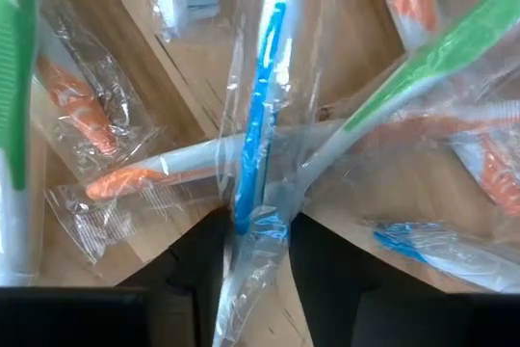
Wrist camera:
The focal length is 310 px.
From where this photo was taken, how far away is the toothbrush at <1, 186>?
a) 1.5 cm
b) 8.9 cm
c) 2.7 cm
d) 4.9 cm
b
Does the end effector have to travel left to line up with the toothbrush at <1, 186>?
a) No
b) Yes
b
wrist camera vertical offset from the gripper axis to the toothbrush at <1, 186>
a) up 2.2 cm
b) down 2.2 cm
a
